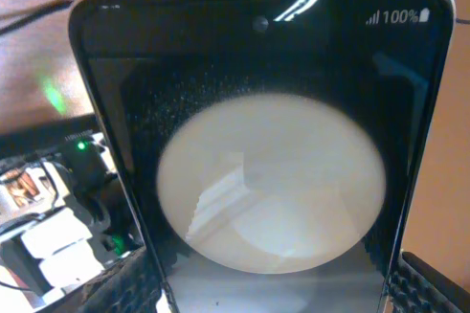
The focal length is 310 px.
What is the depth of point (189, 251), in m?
0.085
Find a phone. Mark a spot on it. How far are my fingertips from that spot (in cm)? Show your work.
Where the fingertips would meet: at (278, 266), depth ≈ 9.5 cm
Phone: at (262, 85), depth ≈ 6.3 cm
Ahead = object depth − fingertip depth = 6.3 − 9.5 = -3.2 cm
Right of the fingertips ≈ -0.3 cm
Down from the fingertips ≈ -4.8 cm
Distance = √(ahead² + right² + down²) = √((-3.2)² + (-0.3)² + (-4.8)²) = 5.8 cm
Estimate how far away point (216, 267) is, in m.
0.088
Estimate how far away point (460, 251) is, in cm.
80.0
